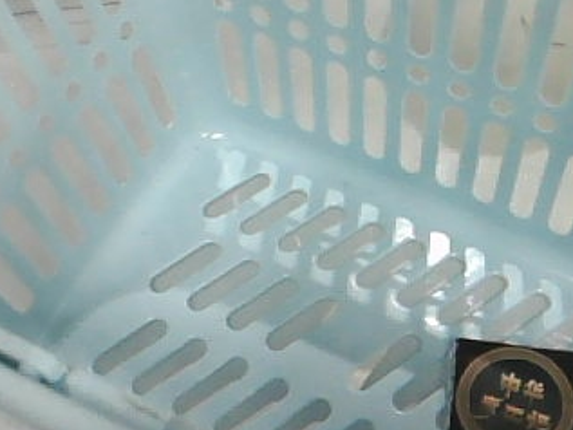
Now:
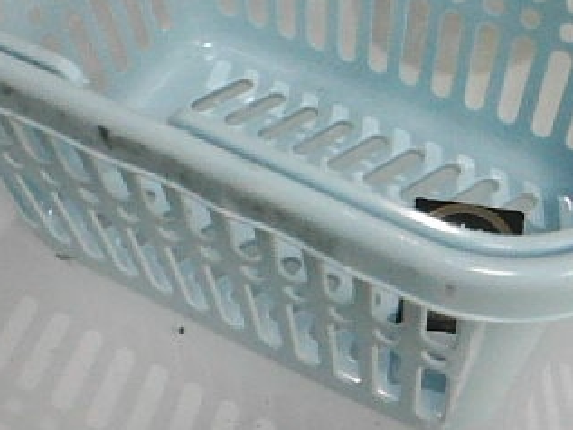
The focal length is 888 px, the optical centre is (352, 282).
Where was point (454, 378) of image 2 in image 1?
out of view
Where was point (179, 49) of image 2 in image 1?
[187, 142]
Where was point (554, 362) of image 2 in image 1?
out of view
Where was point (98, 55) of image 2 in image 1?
[95, 174]
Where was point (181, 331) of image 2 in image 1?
out of view
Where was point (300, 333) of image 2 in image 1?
out of view
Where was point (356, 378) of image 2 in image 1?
out of view
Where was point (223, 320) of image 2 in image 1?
out of view
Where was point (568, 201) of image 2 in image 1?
out of view
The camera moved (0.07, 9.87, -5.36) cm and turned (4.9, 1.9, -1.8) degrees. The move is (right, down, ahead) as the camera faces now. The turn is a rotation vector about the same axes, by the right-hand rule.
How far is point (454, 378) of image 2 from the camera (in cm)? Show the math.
In image 1: out of view, so can't triangulate
Depth ≈ 32.9 cm
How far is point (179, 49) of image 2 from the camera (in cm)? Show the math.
In image 1: (187, 142)
Lens distortion: small
With the camera's turn undone = (187, 142) rotated by (-4.9, -1.9, 1.8) degrees = (161, 213)
Shift in y = 213 − 49 = 164 px
Pixels from centre = 213 − 282 = -69 px
Depth = (focal length × move down − pixels from centre × move ahead) / shift = (888 × 9.87 − (-69) × (-5.36)) / 164 = (8764.56 − 369.84) / 164 = 8394.72 / 164 = 51.2 cm
